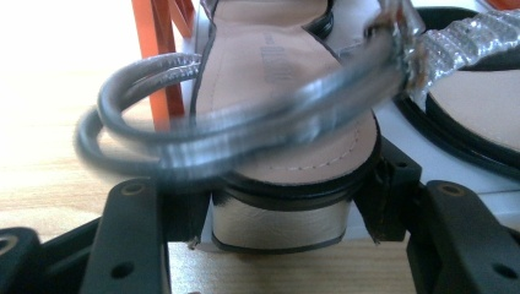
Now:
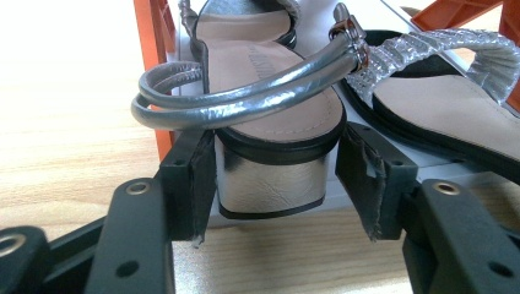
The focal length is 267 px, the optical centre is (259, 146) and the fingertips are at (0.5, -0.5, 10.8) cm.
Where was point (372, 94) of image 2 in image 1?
[426, 95]
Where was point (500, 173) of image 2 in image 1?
out of view
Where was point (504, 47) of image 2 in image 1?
out of view
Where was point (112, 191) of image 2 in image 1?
[107, 194]
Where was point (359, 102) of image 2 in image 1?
[409, 103]
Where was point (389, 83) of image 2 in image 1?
[454, 80]
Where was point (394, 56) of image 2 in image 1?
[463, 46]
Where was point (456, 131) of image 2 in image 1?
out of view
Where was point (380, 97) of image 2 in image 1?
[436, 99]
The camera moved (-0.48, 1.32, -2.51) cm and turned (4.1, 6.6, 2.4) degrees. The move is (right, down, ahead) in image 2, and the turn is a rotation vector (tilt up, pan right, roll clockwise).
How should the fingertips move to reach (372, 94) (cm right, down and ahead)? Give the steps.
In image 1: (426, 95)
Lens distortion: small
Corrected for the turn = (426, 95) rotated by (-4.1, -6.6, -2.4) degrees = (383, 111)
Shift in y = 111 - 94 = 17 px
Pixels from centre = 111 - 146 = -35 px
Depth = (focal length * move down - pixels from centre * move ahead) / shift = (267 * 1.32 - (-35) * (-2.51)) / 17 = (352.44 - 87.85) / 17 = 264.59 / 17 = 15.6 cm
Right of the camera = (x - centre x) * depth / focal length = (372 - 259) * 15.6 / 267 = 6.6 cm
Down from the camera = (y - centre y) * depth / focal length = (94 - 146) * 15.6 / 267 = -3.0 cm
Offset = (right, down, depth) - fingertips = (6.6, -3.0, 15.6) - (0.5, -0.5, 10.8) = (6.1, -2.5, 4.8) cm
Between the fingers? no
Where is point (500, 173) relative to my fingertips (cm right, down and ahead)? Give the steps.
In image 1: out of view, so can't triangulate
Depth ≈ 12.1 cm
Right of the camera ≈ 11.1 cm
Down from the camera ≈ 1.2 cm
Offset = (right, down, depth) - fingertips = (11.1, 1.2, 12.1) - (0.5, -0.5, 10.8) = (10.6, 1.7, 1.3) cm
Between the fingers? no
